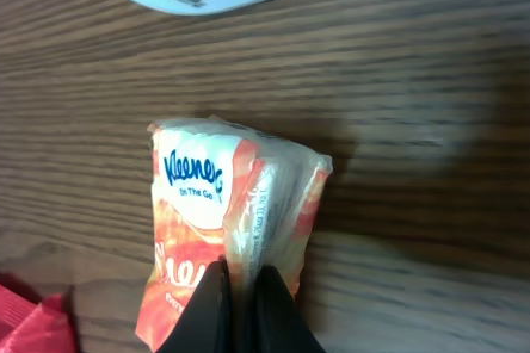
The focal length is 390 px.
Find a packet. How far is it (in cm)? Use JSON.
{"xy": [236, 186], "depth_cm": 9.0}
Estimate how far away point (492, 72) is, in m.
0.086
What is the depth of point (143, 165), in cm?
14.4
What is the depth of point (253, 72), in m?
0.117
